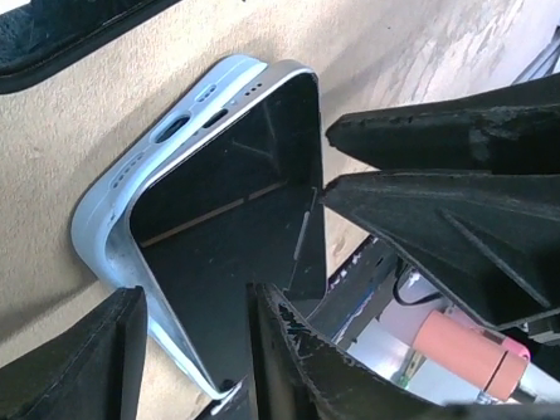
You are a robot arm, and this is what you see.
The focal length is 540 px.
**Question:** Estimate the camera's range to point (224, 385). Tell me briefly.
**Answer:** Roughly 22.6cm from the viewpoint.

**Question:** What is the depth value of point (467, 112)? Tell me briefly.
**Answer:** About 17.6cm.

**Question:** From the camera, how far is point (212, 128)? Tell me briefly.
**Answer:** 13.9cm.

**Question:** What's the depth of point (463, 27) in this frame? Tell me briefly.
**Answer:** Close to 33.0cm.

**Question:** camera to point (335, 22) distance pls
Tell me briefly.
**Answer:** The depth is 19.6cm.

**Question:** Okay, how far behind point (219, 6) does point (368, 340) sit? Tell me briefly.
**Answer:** Point (368, 340) is 35.1cm farther back.

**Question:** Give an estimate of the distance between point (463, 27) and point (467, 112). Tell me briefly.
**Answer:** I get 18.0cm.

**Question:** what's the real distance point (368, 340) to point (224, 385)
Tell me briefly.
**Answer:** Looks like 28.7cm.

